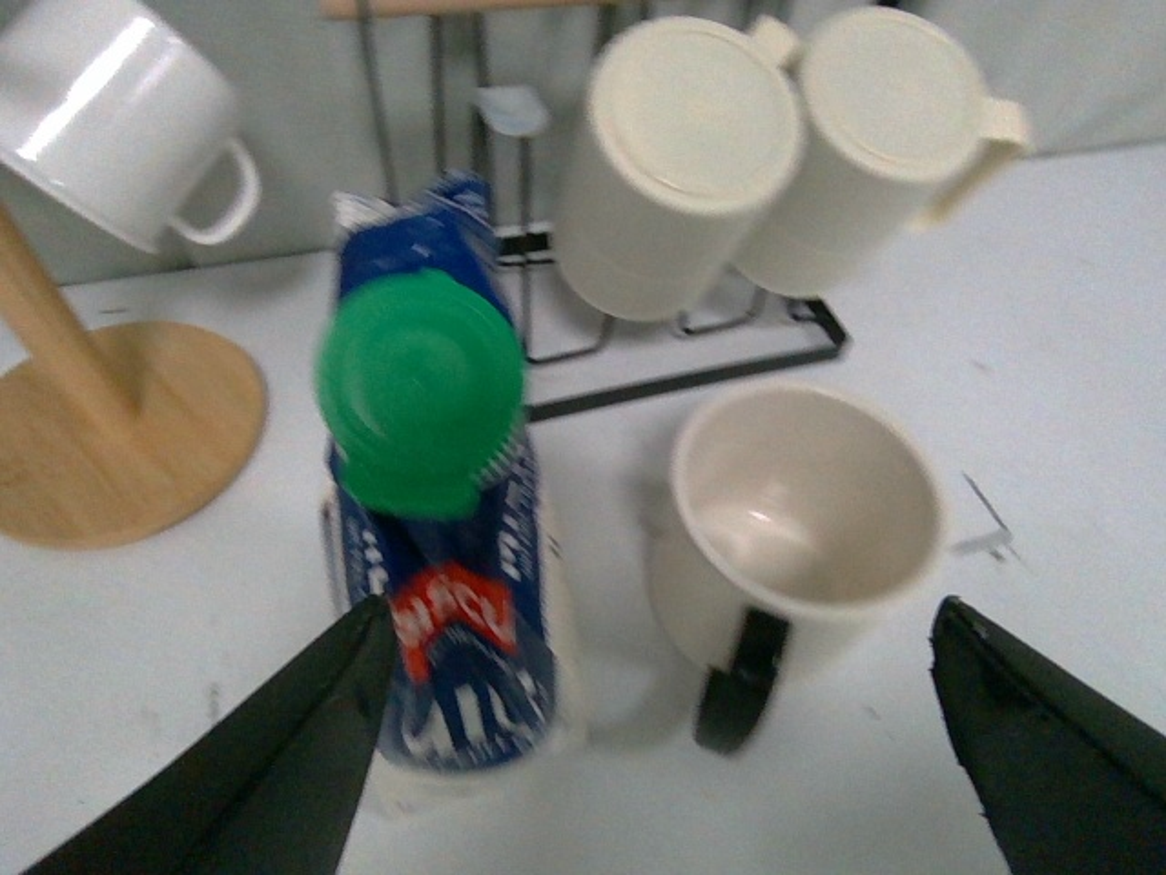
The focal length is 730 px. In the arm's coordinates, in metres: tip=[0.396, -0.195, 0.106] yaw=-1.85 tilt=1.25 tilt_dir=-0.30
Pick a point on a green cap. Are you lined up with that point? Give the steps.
Green cap: pixel (418, 392)
Where the gripper would land if lowered straight down: below the picture
Offset right in the picture ≈ -0.033 m
Offset up in the picture ≈ 0.022 m
Picture right, in the arm's axes = (cos(yaw), sin(yaw)) = (cos(-1.85), sin(-1.85)) = (-0.276, -0.961)
Picture up, in the arm's axes = (-sin(yaw), cos(yaw)) = (0.961, -0.276)
Move = offset right · picture right + offset up · picture up = -0.033 · (-0.276, -0.961) + 0.022 · (0.961, -0.276) = (0.030, 0.026) m
New position = tip + move = (0.396, -0.195) + (0.030, 0.026) = (0.426, -0.169) m
Length of the move = √(0.030² + 0.026²) = 0.040 m
Lined up (within 0.02 m)? 0.040 ≥ 0.02, so no
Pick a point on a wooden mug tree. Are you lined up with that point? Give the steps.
Wooden mug tree: pixel (108, 427)
Where the gripper would land if lowered straight down: below the picture
Offset right in the picture ≈ -0.201 m
Offset up in the picture ≈ 0.161 m
Picture right, in the arm's axes = (cos(yaw), sin(yaw)) = (cos(-1.85), sin(-1.85)) = (-0.276, -0.961)
Picture up, in the arm's axes = (-sin(yaw), cos(yaw)) = (0.961, -0.276)
Move = offset right · picture right + offset up · picture up = -0.201 · (-0.276, -0.961) + 0.161 · (0.961, -0.276) = (0.210, 0.149) m
New position = tip + move = (0.396, -0.195) + (0.210, 0.149) = (0.606, -0.046) m
Length of the move = √(0.210² + 0.149²) = 0.257 m
Lined up (within 0.02 m)? 0.257 ≥ 0.02, so no
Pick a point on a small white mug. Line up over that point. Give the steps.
Small white mug: pixel (119, 110)
Where the gripper would land if lowered straight down: below the picture
Offset right in the picture ≈ -0.156 m
Offset up in the picture ≈ 0.180 m
Picture right, in the arm's axes = (cos(yaw), sin(yaw)) = (cos(-1.85), sin(-1.85)) = (-0.276, -0.961)
Picture up, in the arm's axes = (-sin(yaw), cos(yaw)) = (0.961, -0.276)
Move = offset right · picture right + offset up · picture up = -0.156 · (-0.276, -0.961) + 0.180 · (0.961, -0.276) = (0.216, 0.100) m
New position = tip + move = (0.396, -0.195) + (0.216, 0.100) = (0.612, -0.095) m
Length of the move = √(0.216² + 0.100²) = 0.238 m
Lined up already (within 0.02 m)? 0.238 ≥ 0.02, so no
